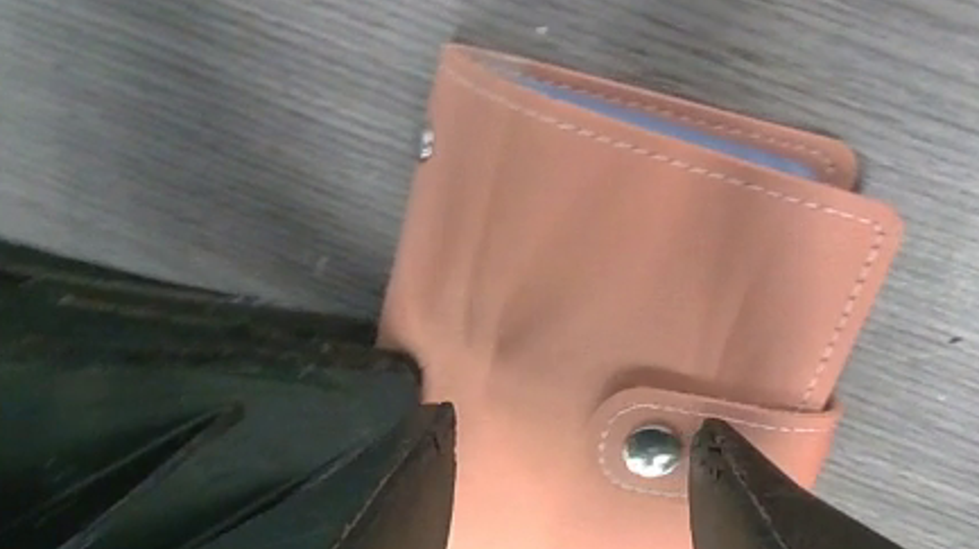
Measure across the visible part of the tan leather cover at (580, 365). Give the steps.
Actual span ≈ 8.2 cm
Edge pixels: (382, 314), (833, 431)
Span in the image = √((833 − 382)² + (431 − 314)²) = 466 px
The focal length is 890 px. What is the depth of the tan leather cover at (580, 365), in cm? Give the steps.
Distance from the camera = focal length × actual span / span in the image = 890 × 8.2 / 466 = 15.7 cm
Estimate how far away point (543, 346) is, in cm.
15.1
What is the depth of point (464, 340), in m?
0.155
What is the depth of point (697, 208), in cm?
13.9
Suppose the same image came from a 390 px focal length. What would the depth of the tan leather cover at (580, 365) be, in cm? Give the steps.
Distance from the camera = focal length × actual span / span in the image = 390 × 8.2 / 466 = 6.9 cm
